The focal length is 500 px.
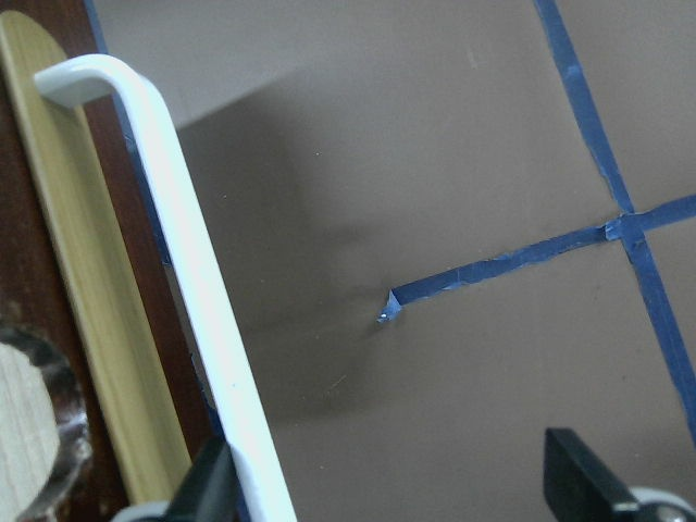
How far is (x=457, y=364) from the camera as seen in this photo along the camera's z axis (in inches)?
10.11

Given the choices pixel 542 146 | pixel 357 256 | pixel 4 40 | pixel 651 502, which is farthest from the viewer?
pixel 357 256

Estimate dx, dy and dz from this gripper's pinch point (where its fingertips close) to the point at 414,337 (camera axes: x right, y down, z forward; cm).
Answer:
(2.1, -1.8, 10.2)

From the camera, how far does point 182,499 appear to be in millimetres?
112

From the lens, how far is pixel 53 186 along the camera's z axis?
14.9 cm

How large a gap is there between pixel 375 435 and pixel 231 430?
0.484 ft

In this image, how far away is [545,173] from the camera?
9.67 inches

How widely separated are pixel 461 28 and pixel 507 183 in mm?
82

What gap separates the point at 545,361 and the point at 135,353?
0.187 m

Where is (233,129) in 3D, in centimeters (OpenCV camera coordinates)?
(-6.8, -7.2, 28.4)

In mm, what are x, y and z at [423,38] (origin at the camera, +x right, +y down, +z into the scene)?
(36, -113, 258)

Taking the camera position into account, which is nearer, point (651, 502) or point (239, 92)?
point (651, 502)

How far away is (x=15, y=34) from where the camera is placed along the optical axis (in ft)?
0.513

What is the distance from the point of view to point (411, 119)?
0.260 metres

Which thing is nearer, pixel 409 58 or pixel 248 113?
pixel 409 58

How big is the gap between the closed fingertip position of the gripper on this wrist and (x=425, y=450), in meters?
0.112

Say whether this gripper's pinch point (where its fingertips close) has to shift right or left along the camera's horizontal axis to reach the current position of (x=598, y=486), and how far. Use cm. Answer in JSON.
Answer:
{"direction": "right", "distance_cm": 4.5}

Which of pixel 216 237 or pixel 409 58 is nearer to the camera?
pixel 409 58

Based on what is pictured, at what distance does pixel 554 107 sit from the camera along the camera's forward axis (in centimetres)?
24.4

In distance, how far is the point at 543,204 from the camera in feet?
0.807

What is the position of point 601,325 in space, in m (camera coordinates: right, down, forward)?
(0.119, 0.033, 0.241)

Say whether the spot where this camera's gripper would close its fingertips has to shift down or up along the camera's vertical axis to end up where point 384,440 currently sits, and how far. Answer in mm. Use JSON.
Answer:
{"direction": "down", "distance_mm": 37}

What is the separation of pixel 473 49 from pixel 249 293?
17.5 centimetres

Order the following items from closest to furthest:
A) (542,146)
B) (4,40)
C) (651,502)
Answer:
(651,502), (4,40), (542,146)

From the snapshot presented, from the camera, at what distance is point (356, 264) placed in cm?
26.8

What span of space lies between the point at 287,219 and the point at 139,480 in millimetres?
162

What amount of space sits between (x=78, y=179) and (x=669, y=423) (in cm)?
26.7
